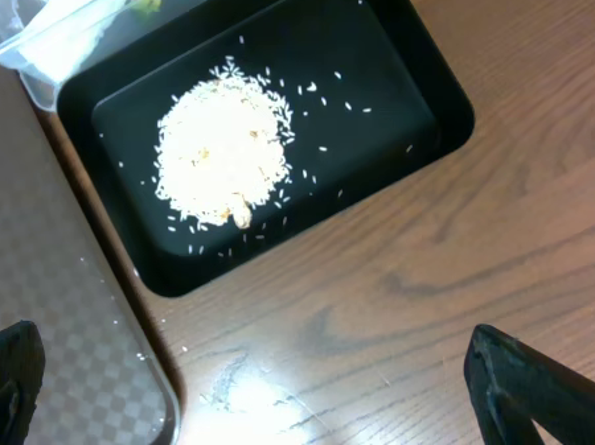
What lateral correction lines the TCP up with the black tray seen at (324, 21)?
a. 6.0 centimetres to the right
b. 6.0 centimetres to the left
a
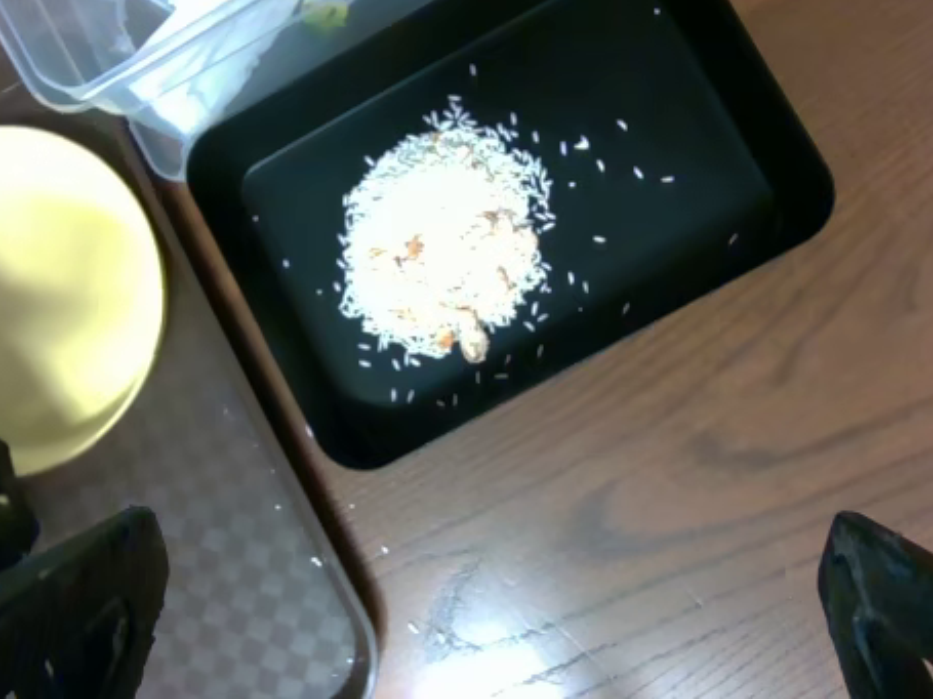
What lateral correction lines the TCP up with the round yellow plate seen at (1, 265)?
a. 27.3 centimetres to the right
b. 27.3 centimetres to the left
b
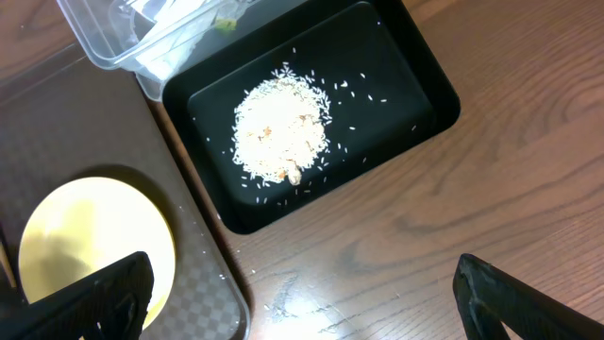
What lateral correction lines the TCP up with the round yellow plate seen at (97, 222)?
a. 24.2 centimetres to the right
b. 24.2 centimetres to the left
b
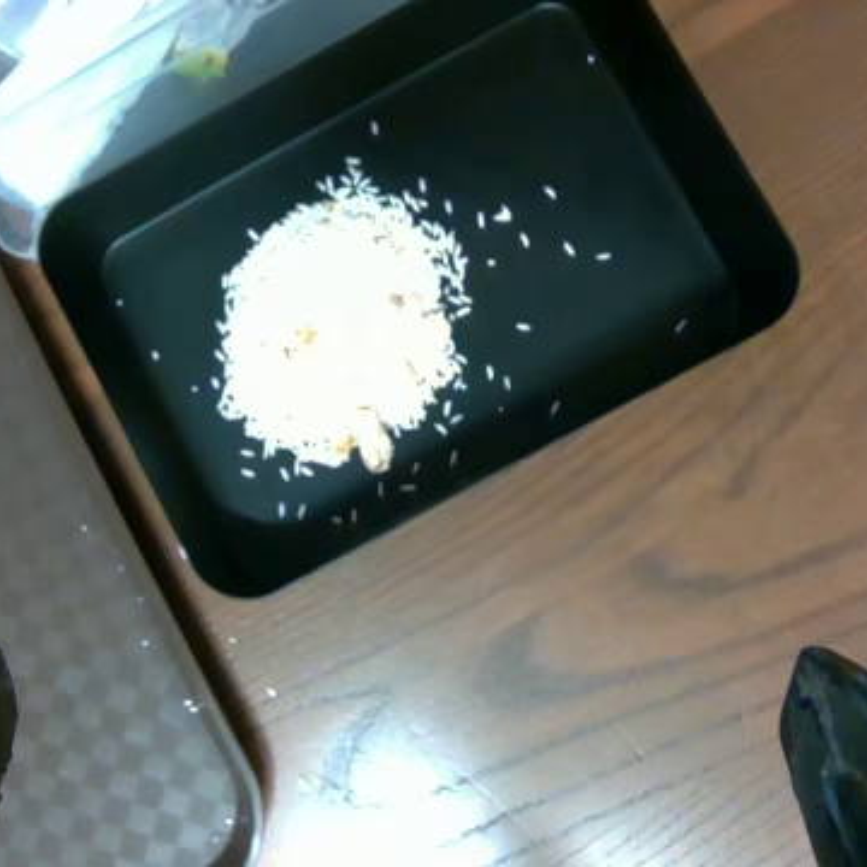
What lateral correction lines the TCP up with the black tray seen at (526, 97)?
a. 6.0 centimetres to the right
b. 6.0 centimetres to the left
a
